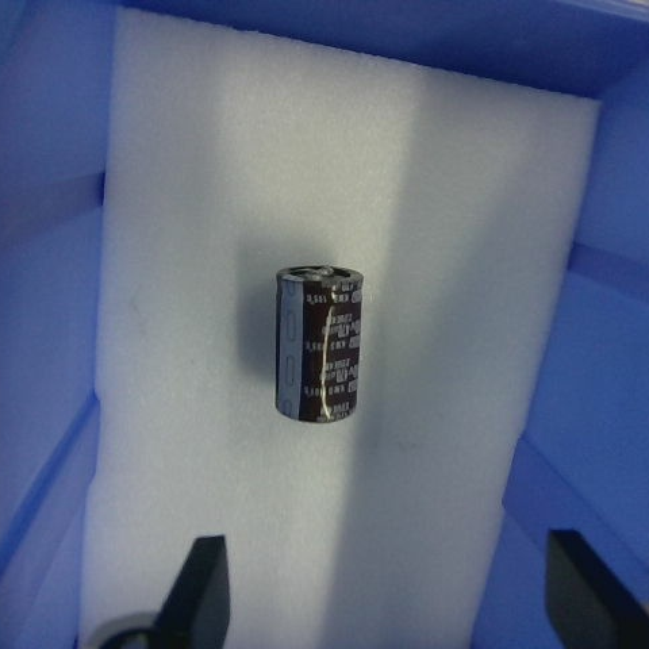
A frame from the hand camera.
> From the wrist camera, does the capacitor located at <317, 296> show up left or right of the gripper?
Left
> How far above or below the gripper's pointing line is the capacitor located at <317, 296> in the wrist camera image?
6.3 cm up
> Teleop check — nudging the hand 11 cm forward, would it still be short of the capacitor located at <317, 296>?
No
